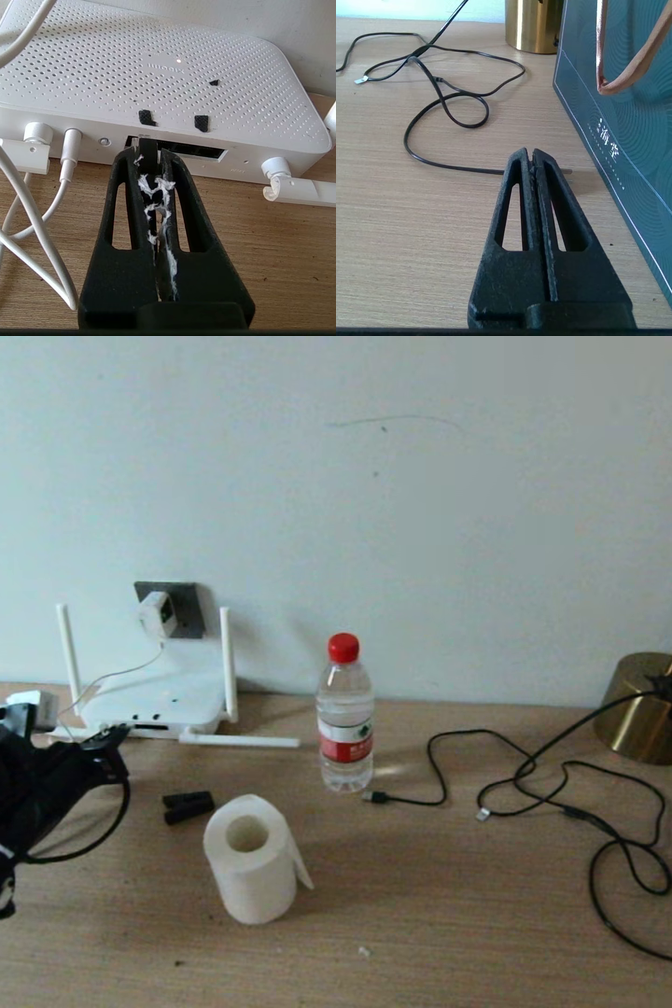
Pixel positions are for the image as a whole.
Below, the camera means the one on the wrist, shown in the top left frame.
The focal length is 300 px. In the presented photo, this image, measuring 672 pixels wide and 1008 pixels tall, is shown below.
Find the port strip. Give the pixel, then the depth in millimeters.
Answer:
[195, 152], 177 millimeters

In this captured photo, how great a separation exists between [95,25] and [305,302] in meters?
0.20

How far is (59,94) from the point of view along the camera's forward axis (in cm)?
15.1

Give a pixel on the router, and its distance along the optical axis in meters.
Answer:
(149, 75), 0.181 meters

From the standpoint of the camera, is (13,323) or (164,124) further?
(164,124)

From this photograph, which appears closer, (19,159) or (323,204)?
(19,159)

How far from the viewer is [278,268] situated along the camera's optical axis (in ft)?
0.57

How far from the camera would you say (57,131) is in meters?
0.15

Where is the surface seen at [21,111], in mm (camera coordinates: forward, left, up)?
(138, 71, 28)

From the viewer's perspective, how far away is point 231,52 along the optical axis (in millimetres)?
225

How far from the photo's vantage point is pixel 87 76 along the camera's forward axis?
0.16 m

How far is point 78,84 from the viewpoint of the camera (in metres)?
0.16

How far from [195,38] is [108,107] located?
10.3 centimetres

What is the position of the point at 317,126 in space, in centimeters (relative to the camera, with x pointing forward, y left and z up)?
(20.2, -9.0, 2.6)

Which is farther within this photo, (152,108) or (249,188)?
(249,188)

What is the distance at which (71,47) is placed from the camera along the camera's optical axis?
0.17 metres

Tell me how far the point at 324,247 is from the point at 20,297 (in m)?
0.17

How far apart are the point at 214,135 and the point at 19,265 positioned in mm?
118

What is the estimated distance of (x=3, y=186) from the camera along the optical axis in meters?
0.15
